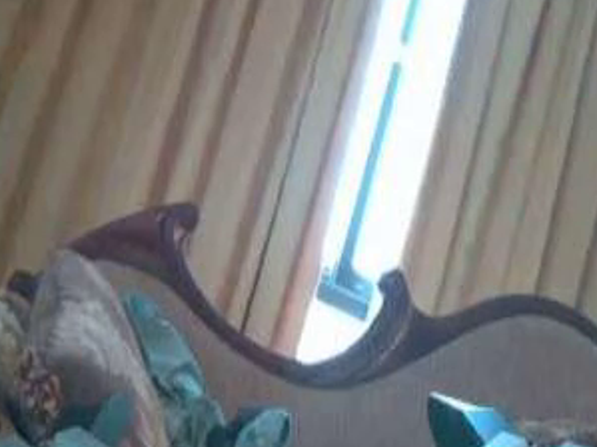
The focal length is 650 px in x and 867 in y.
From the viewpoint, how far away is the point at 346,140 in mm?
2219

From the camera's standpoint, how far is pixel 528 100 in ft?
8.206

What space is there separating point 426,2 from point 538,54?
44.4 cm

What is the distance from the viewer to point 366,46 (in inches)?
89.14

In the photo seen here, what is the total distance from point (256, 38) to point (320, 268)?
24.30 inches

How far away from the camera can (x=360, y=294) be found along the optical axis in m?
2.374

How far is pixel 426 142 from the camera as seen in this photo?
94.72 inches

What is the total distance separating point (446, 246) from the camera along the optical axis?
2.375 meters

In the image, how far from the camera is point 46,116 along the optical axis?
6.388ft

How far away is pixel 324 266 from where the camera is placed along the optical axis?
2350 mm

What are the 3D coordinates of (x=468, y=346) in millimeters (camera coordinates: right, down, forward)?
(447, 242, 1771)

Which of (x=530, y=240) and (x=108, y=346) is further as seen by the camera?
(x=530, y=240)

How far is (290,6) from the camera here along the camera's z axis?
7.291 ft

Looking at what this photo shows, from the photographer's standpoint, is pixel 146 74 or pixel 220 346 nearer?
pixel 220 346

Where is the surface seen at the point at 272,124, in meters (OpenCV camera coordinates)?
(-0.089, -0.250, 2.172)

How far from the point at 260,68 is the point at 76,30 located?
23.86 inches

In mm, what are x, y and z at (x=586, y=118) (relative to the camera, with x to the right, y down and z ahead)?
(1094, -303, 2563)

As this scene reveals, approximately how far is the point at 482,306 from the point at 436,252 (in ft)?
1.795

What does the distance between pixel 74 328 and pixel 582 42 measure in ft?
7.485

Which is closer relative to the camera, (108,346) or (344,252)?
(108,346)

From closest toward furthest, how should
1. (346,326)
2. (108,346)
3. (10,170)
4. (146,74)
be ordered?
(108,346)
(10,170)
(146,74)
(346,326)

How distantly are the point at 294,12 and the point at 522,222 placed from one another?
1.023 m

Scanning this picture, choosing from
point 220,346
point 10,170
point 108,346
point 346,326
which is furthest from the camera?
point 346,326
